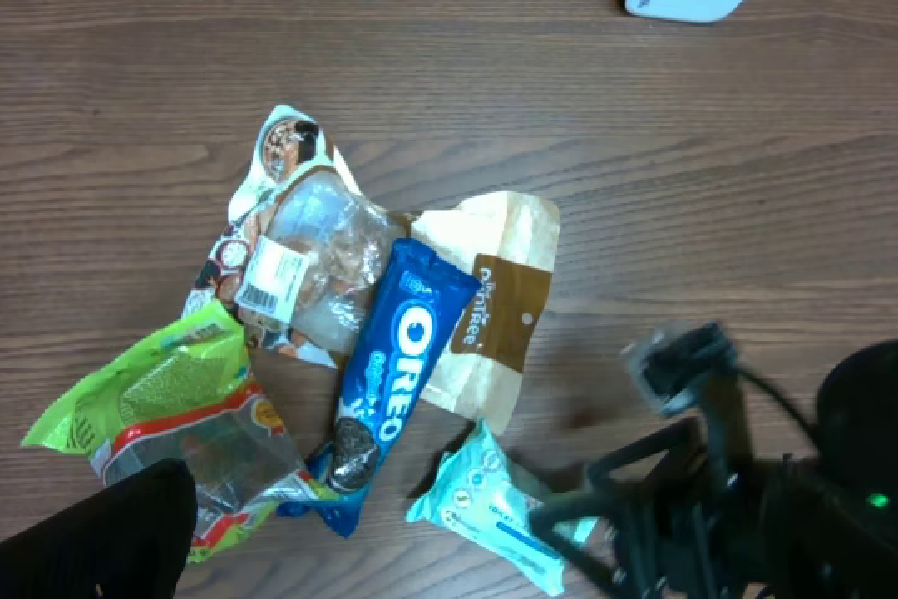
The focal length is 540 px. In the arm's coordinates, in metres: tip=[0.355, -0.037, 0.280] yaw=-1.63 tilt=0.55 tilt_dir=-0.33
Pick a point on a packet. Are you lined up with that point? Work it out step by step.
Packet: pixel (426, 292)
Going straight down, the gripper lands at: (405, 383)
Gap right in the picture ≈ 0.011 m
Gap up in the picture ≈ 0.054 m
Picture right, in the arm's axes = (cos(yaw), sin(yaw)) = (cos(-1.63), sin(-1.63)) = (-0.059, -0.998)
Picture up, in the arm's axes = (-sin(yaw), cos(yaw)) = (0.998, -0.059)
Move = gap right · picture right + gap up · picture up = 0.011 · (-0.059, -0.998) + 0.054 · (0.998, -0.059) = (0.053, -0.014) m
Target = tip + move = (0.355, -0.037) + (0.053, -0.014) = (0.408, -0.051) m
Distance to move = √(0.053² + (-0.014)²) = 0.055 m
Lined up (within 0.02 m)? 0.055 ≥ 0.02, so no
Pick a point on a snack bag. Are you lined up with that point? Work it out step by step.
Snack bag: pixel (172, 405)
Going straight down, the gripper lands at: (405, 383)
Gap right in the picture ≈ -0.133 m
Gap up in the picture ≈ -0.013 m
Picture right, in the arm's axes = (cos(yaw), sin(yaw)) = (cos(-1.63), sin(-1.63)) = (-0.059, -0.998)
Picture up, in the arm's axes = (-sin(yaw), cos(yaw)) = (0.998, -0.059)
Move = gap right · picture right + gap up · picture up = -0.133 · (-0.059, -0.998) + (-0.013) · (0.998, -0.059) = (-0.005, 0.134) m
Target = tip + move = (0.355, -0.037) + (-0.005, 0.134) = (0.350, 0.097) m
Distance to move = √((-0.005)² + 0.134²) = 0.134 m
Lined up (within 0.02 m)? 0.134 ≥ 0.02, so no
